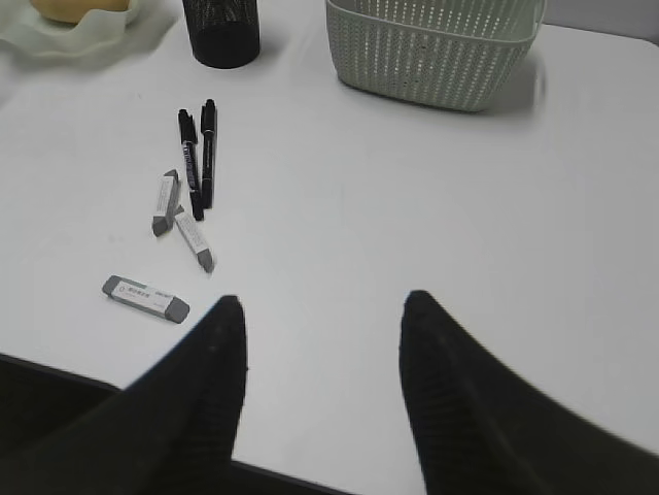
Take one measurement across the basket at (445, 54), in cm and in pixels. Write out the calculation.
Real size ≈ 18.0 cm
Opposite edges: (332, 55), (524, 55)
Size in pixels = 524 - 332 = 192 px
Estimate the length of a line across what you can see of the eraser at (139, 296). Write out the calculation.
Real size ≈ 6.4 cm
Opposite edges: (105, 283), (187, 314)
Size in pixels = √((187 - 105)² + (314 - 283)²) = 88 px
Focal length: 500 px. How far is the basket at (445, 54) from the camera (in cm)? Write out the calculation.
Distance = focal length · real size / size in pixels = 500 · 18.0 / 192 = 46.9 cm
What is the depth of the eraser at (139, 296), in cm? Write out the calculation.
Distance = focal length · real size / size in pixels = 500 · 6.4 / 88 = 36.4 cm
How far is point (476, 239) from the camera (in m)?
0.42
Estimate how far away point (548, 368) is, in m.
0.35
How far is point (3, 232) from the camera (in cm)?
40.7
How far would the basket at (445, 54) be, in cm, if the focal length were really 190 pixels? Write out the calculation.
Distance = focal length · real size / size in pixels = 190 · 18.0 / 192 = 17.8 cm
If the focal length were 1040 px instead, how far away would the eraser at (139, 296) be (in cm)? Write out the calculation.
Distance = focal length · real size / size in pixels = 1040 · 6.4 / 88 = 75.6 cm
